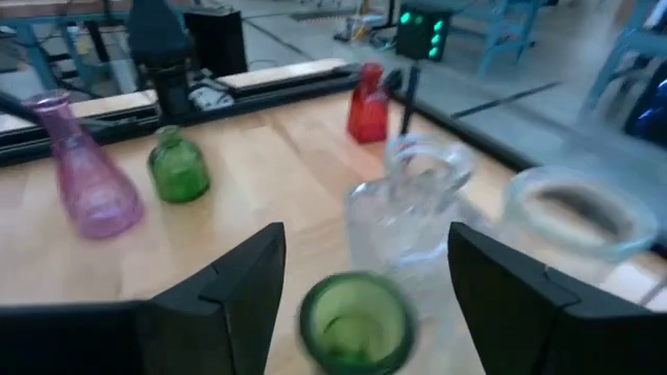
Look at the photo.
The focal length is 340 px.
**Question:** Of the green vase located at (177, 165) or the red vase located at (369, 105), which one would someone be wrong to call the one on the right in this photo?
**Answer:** the green vase

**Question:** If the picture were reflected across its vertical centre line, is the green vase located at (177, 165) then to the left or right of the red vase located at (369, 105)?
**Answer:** right

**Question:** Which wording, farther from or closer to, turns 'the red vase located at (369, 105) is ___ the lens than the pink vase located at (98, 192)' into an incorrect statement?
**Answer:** closer to

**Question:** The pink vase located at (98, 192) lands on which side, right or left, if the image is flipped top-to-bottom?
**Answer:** left

